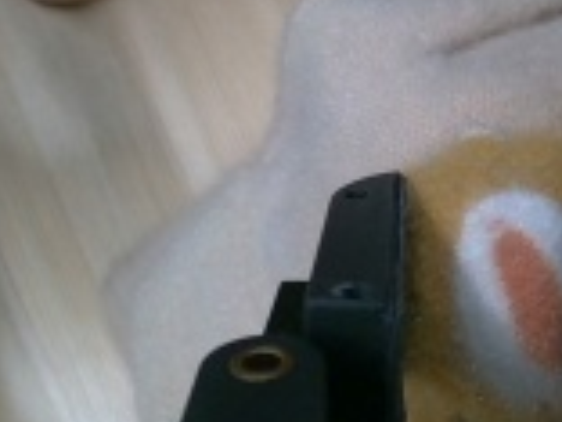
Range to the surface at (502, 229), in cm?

9.1 centimeters.

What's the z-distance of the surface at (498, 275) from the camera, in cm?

9.0 centimeters.

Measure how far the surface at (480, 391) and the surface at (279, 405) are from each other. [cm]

3.6 centimeters.

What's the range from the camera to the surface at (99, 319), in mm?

224 millimeters.

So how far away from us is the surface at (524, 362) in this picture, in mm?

89 millimeters.

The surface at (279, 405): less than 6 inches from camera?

Yes.

